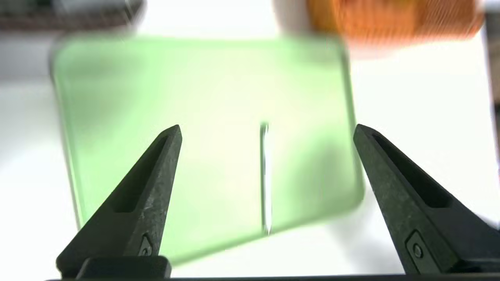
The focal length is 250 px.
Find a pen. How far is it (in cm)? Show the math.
Pixel: (265, 180)
Edges: (265, 122), (266, 234)
Span in the image = √((266 − 265)² + (234 − 122)²) = 112 px
Real span ≈ 15.1 cm
Depth = focal length × real span ÷ span in the image = 250 × 15.1 ÷ 112 = 33.7 cm
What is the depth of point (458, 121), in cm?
49.7
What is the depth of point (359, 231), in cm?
39.9
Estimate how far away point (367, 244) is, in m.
0.41
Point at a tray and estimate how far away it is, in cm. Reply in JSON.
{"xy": [117, 98], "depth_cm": 28.0}
